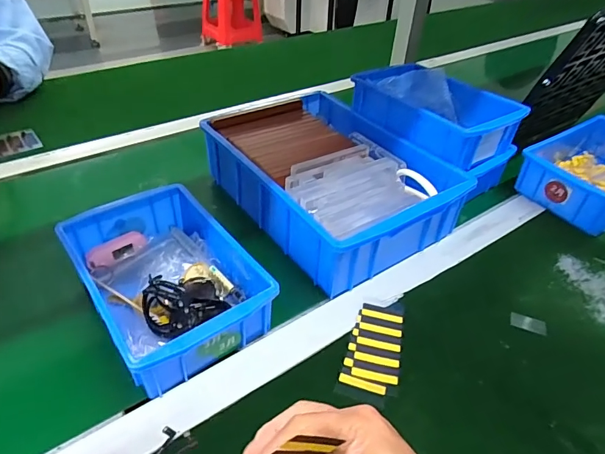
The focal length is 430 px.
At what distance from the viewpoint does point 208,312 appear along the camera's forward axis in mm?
384

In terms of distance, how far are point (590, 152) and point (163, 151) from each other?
66.0 cm

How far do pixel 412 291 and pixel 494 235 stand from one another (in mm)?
148

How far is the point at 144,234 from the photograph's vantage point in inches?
18.82

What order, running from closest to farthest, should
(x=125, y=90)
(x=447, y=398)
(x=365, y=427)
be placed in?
(x=365, y=427) < (x=447, y=398) < (x=125, y=90)

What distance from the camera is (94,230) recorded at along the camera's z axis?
17.52 inches

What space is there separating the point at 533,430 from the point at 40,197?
23.53 inches

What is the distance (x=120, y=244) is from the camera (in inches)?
18.08

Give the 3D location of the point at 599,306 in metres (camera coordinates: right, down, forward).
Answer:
(0.314, 0.084, 0.458)

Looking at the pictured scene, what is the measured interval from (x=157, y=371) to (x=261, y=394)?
0.291ft

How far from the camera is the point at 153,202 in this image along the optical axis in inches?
18.64

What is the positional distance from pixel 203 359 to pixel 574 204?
48.0 centimetres

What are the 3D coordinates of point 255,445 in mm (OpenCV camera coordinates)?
(-29, 136, 271)

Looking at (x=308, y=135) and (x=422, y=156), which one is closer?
(x=422, y=156)

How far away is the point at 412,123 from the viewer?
1.721 ft

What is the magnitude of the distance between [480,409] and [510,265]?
19.1cm

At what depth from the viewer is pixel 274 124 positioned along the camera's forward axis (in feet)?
2.006

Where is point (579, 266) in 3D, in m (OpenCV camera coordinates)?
(0.320, 0.046, 0.499)

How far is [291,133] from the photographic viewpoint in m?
0.602

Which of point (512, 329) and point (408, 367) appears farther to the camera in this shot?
point (512, 329)

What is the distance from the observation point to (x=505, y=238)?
51.7cm

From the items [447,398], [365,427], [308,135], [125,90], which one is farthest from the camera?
[125,90]

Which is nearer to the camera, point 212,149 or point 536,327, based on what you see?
point 536,327
